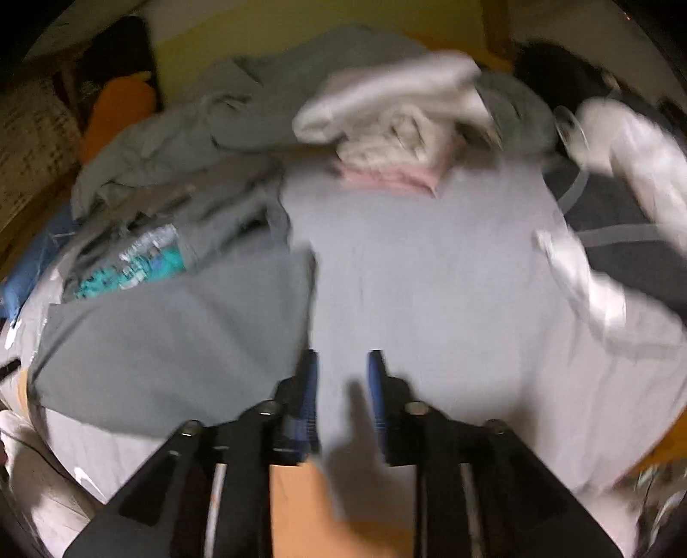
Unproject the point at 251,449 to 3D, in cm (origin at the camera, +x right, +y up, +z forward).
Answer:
(-2.5, -4.4, 6.0)

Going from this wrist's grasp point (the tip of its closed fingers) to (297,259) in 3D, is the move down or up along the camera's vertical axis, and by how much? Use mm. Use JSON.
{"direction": "up", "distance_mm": 64}

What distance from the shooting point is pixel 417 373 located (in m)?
0.164

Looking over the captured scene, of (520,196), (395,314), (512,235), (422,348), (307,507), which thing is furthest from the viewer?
(520,196)

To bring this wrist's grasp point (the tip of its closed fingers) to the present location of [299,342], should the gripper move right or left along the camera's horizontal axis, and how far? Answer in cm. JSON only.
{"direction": "left", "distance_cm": 3.3}

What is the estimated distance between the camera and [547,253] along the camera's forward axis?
0.625ft

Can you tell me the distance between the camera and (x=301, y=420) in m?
0.080

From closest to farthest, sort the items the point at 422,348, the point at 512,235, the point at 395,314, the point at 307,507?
the point at 307,507, the point at 422,348, the point at 395,314, the point at 512,235

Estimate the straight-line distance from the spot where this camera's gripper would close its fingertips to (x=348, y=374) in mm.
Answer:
49

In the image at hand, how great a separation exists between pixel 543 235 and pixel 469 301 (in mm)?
125

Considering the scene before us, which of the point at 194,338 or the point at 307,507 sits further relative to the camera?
the point at 194,338

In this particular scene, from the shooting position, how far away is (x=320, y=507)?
0.120 metres

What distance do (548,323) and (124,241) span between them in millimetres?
626

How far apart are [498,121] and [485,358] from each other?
1.507ft

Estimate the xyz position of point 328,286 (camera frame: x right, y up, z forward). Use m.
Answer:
(-0.013, 0.002, 0.222)

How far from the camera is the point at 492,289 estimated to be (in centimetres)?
18.8

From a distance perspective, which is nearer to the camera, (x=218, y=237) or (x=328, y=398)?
(x=328, y=398)

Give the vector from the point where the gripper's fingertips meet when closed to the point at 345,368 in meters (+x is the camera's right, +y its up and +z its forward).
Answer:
(0.001, -0.018, 0.047)

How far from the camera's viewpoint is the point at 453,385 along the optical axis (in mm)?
154

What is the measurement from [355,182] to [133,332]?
32.6 cm

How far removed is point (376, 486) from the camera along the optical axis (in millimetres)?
125

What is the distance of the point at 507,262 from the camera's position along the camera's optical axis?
0.199 m

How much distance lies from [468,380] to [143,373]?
10.84 inches

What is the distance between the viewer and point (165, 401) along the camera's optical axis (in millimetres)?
171

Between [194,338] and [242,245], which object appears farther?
[242,245]

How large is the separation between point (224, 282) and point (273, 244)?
0.064m

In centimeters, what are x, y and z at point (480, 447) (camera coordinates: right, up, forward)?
(4.2, -4.8, 6.1)
